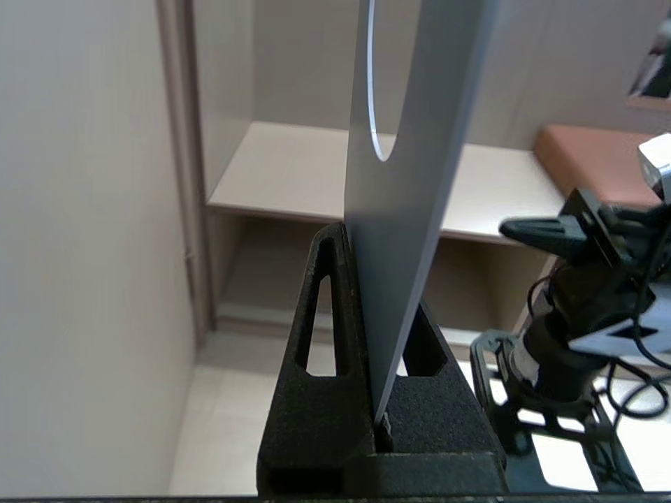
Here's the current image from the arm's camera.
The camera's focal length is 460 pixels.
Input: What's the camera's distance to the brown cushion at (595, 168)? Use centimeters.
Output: 111.2 cm.
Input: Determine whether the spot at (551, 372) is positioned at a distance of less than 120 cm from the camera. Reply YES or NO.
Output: YES.
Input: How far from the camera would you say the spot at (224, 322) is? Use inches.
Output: 46.0 in.
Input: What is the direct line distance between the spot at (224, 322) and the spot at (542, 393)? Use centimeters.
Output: 83.6 cm.
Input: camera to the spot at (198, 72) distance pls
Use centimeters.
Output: 80.3 cm.
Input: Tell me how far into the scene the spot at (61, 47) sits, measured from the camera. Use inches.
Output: 16.1 in.
